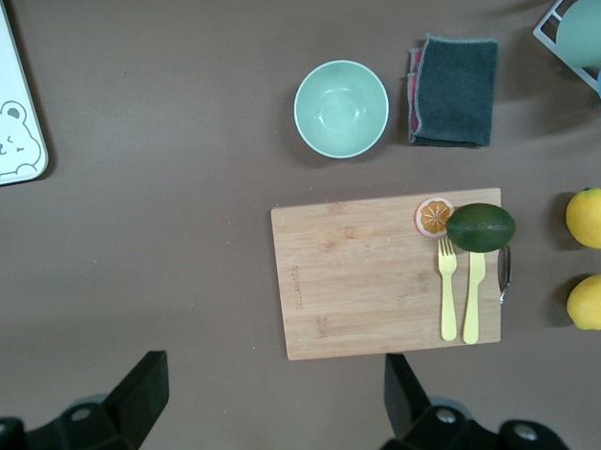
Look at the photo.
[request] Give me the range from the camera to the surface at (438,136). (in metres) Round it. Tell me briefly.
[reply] The surface at (438,136) sits 0.49 m from the camera.
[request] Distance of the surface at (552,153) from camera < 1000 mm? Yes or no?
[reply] yes
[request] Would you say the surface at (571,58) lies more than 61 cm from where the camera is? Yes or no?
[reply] no
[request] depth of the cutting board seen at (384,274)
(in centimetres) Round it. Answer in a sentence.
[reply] Relative to the camera, the cutting board seen at (384,274) sits at a depth of 55 cm.
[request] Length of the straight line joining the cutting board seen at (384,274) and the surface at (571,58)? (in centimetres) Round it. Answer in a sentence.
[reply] The estimated distance from the surface at (571,58) to the cutting board seen at (384,274) is 36 cm.
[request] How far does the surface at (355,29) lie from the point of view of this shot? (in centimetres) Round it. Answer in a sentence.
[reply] Relative to the camera, the surface at (355,29) sits at a depth of 50 cm.
